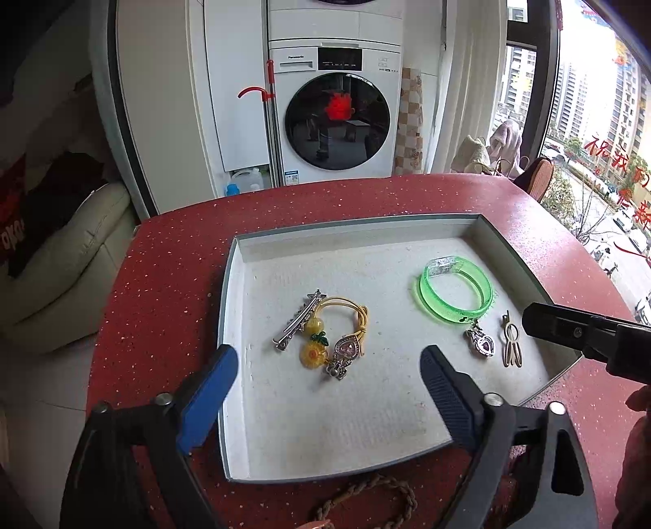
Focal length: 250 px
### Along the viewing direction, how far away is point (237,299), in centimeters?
Roughly 21.3 cm

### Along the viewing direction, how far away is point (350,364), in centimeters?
Roughly 17.9 cm

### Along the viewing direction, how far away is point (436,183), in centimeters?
Roughly 39.5 cm

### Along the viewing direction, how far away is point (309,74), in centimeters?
Roughly 79.3 cm

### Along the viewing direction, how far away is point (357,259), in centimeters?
Roughly 25.6 cm

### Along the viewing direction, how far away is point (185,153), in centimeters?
Roughly 68.1 cm

